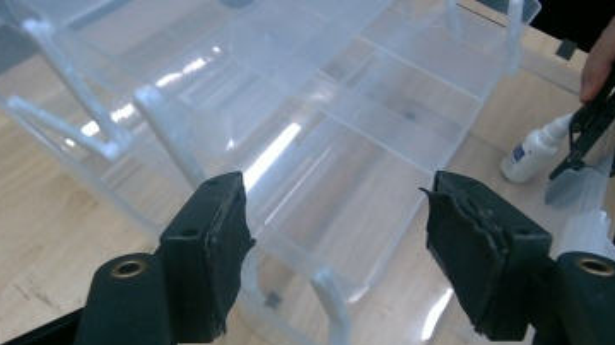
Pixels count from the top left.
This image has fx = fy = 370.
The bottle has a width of 29 millimetres.
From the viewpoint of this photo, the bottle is 346 millimetres away.
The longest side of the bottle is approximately 82 millimetres.
